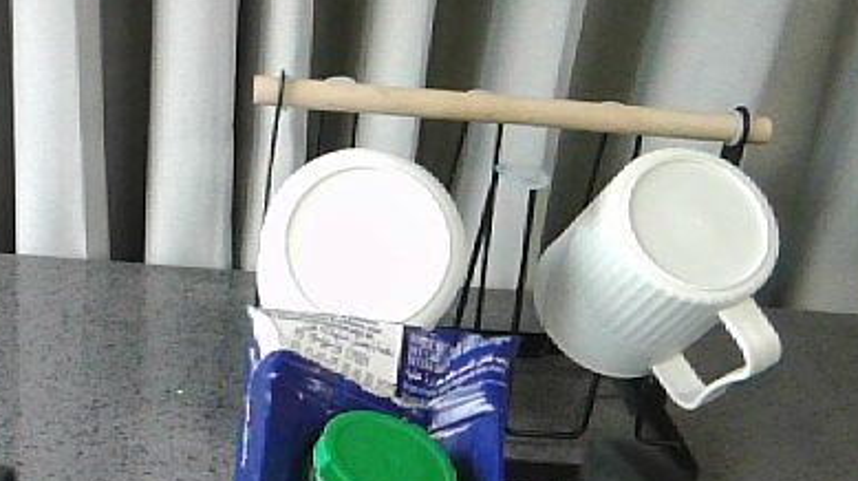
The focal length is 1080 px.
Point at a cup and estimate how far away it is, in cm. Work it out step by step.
Location: (665, 257)
Edges: (596, 369), (766, 199)
Apparent size = √((766 − 596)² + (369 − 199)²) = 240 px
True size ≈ 10.9 cm
Distance = focal length × true size / apparent size = 1080 × 10.9 / 240 = 49.0 cm
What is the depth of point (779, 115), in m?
0.696
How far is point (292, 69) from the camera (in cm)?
63.2
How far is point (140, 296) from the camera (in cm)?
66.1
